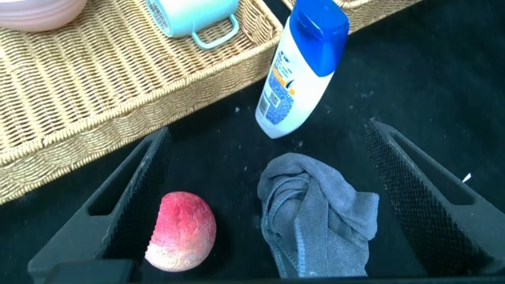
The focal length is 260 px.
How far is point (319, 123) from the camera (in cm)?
33.7
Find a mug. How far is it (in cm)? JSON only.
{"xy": [193, 16], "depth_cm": 30.7}
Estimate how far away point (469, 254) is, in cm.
6.4
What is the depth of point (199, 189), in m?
0.278
